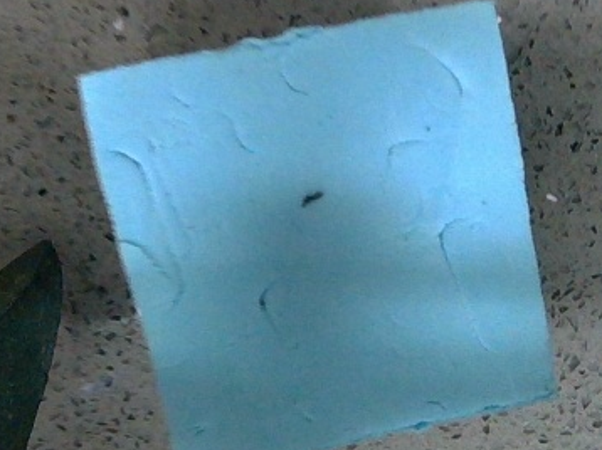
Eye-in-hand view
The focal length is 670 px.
1. Shift needed to aim at the blue block located at (318, 229), excluding any forward motion (centimeters)?
left 0.4 and up 1.1
